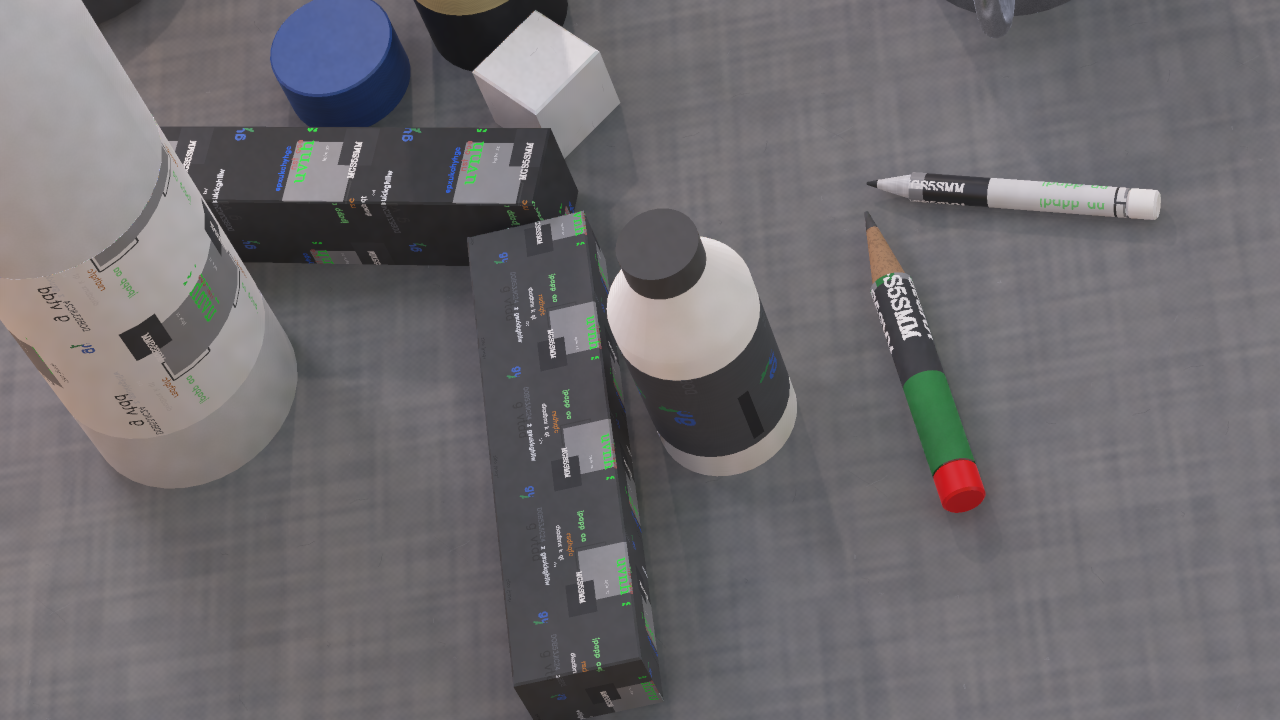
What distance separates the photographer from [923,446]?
1.204 meters

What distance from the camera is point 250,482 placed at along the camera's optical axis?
1.279 m

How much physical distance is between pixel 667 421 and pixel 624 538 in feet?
0.164

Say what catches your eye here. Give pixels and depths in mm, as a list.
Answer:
- box [562,473]: 1203 mm

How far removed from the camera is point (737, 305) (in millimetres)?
1162

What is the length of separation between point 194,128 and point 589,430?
22.8 cm

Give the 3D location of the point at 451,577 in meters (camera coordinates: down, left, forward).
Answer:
(0.083, 0.072, 1.235)

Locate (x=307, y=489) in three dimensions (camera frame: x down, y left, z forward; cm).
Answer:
(5.1, 13.0, 127.1)

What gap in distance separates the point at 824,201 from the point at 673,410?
0.137 meters

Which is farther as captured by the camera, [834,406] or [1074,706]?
[834,406]

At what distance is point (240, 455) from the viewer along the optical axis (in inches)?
50.33

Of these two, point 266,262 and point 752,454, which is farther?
point 266,262

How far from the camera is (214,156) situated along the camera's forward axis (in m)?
1.308

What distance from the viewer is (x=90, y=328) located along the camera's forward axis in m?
1.185

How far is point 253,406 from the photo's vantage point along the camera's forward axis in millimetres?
1267

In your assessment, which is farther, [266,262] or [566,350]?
[266,262]

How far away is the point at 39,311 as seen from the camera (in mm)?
1176

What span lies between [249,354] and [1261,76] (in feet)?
1.336
